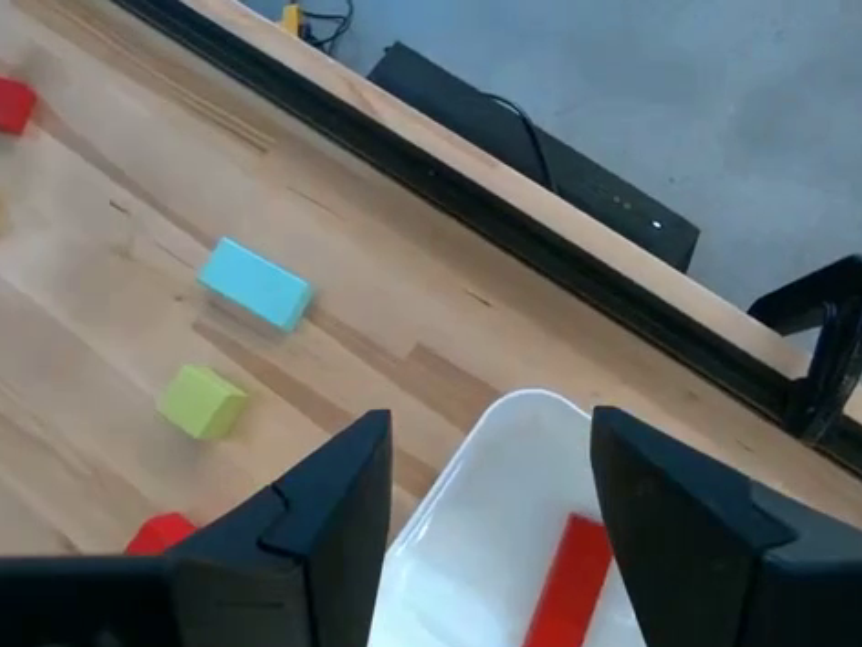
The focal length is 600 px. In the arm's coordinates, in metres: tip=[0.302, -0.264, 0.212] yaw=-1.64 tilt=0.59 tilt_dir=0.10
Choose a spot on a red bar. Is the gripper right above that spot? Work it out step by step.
Red bar: pixel (565, 583)
Spot straight below the gripper: (508, 451)
Offset right in the picture ~ 0.028 m
Offset up in the picture ~ -0.067 m
Picture right, in the arm's axes = (cos(yaw), sin(yaw)) = (cos(-1.64), sin(-1.64)) = (-0.069, -0.998)
Picture up, in the arm's axes = (-sin(yaw), cos(yaw)) = (0.998, -0.069)
Move = offset right * picture right + offset up * picture up = 0.028 * (-0.069, -0.998) + (-0.067) * (0.998, -0.069) = (-0.069, -0.023) m
Target = tip + move = (0.302, -0.264) + (-0.069, -0.023) = (0.233, -0.287) m
Distance to move = sqrt((-0.069)**2 + (-0.023)**2) = 0.073 m
Lined up (within 0.02 m)? 0.073 >= 0.02, so no
